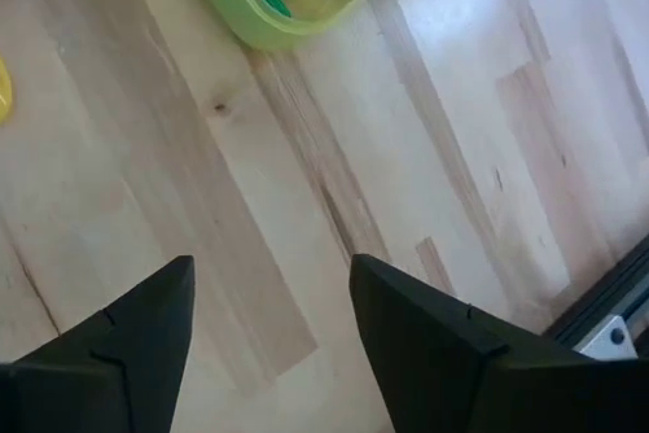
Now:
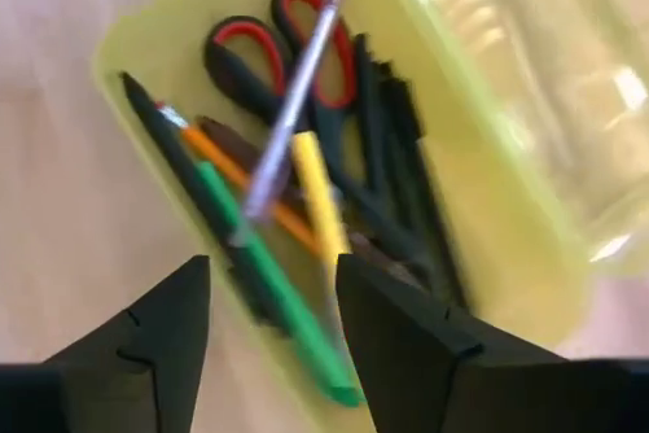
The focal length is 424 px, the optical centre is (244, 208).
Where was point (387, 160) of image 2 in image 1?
out of view
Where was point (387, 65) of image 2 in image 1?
out of view
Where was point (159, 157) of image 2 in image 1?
out of view
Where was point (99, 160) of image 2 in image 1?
out of view
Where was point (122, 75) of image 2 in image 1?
out of view
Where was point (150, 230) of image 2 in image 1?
out of view
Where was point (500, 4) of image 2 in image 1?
out of view
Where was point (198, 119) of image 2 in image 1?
out of view
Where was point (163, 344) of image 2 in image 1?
on the gripper
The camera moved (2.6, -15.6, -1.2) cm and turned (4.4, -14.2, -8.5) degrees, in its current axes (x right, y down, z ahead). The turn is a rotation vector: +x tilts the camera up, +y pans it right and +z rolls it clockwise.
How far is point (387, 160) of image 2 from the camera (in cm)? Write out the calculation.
In image 1: out of view, so can't triangulate
Depth ≈ 21.5 cm
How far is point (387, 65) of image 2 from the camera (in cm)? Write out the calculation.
In image 1: out of view, so can't triangulate
Depth ≈ 22.2 cm
